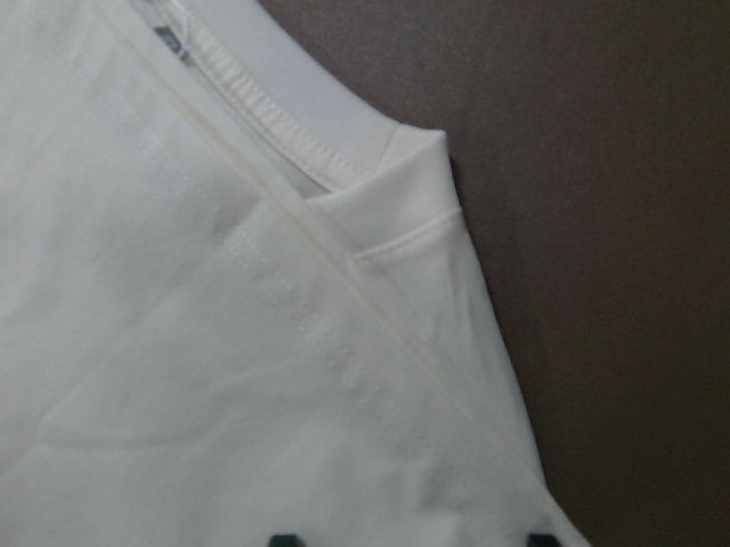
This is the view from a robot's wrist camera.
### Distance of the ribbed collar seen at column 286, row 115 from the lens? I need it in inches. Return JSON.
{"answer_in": 6.5}

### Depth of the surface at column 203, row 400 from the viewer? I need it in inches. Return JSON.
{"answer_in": 6.5}

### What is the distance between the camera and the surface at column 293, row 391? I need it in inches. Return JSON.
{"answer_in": 6.2}

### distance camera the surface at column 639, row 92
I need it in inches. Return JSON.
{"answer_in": 5.7}

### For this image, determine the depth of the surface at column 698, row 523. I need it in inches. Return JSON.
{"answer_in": 5.3}

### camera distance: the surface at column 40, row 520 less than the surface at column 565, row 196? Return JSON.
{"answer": false}

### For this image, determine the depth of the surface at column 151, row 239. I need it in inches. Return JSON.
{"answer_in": 6.7}

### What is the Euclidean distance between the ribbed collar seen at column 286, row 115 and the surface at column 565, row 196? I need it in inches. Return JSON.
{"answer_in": 3.4}

